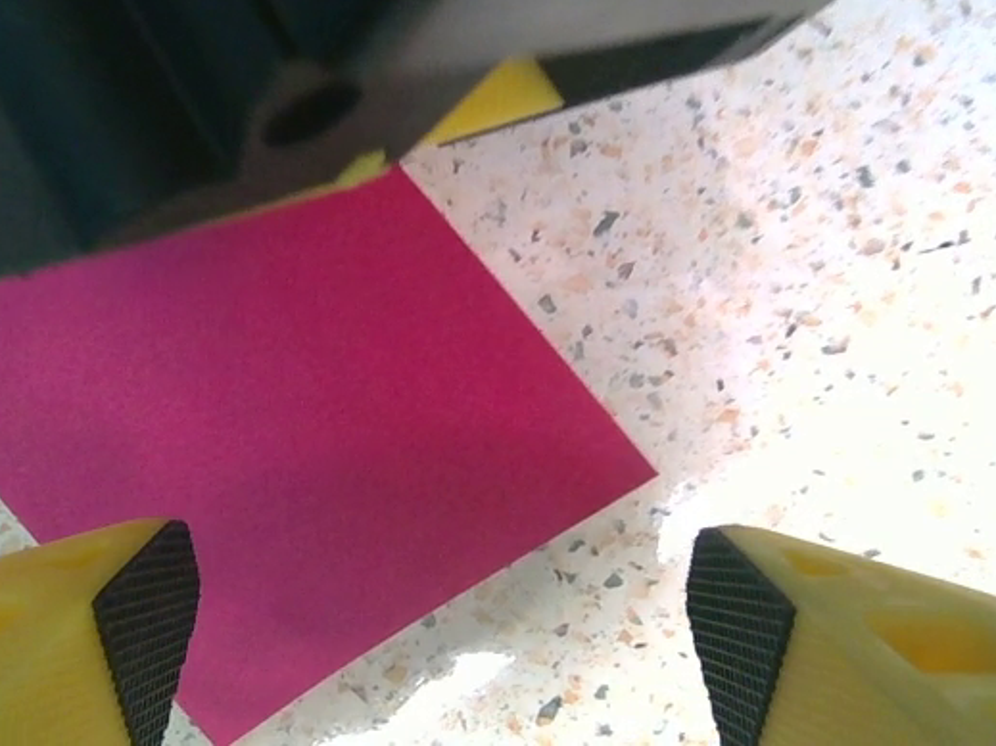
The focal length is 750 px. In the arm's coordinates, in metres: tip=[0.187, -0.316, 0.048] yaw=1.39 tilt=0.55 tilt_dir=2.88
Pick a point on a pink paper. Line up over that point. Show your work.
Pink paper: at (309, 382)
Going straight down, the gripper lands at: (431, 496)
Gap right in the image ≈ -0.022 m
Gap up in the image ≈ 0.020 m
Image right, in the arm's axes = (cos(yaw), sin(yaw)) = (cos(1.39), sin(1.39)) = (0.180, 0.984)
Image up, in the arm's axes = (-sin(yaw), cos(yaw)) = (-0.984, 0.180)
Move = gap right · image right + gap up · image up = -0.022 · (0.180, 0.984) + 0.020 · (-0.984, 0.180) = (-0.024, -0.018) m
New position = tip + move = (0.187, -0.316) + (-0.024, -0.018) = (0.163, -0.334) m
Length of the move = √((-0.024)² + (-0.018)²) = 0.030 m
Lined up already (within 0.02 m)? 0.030 ≥ 0.02, so no
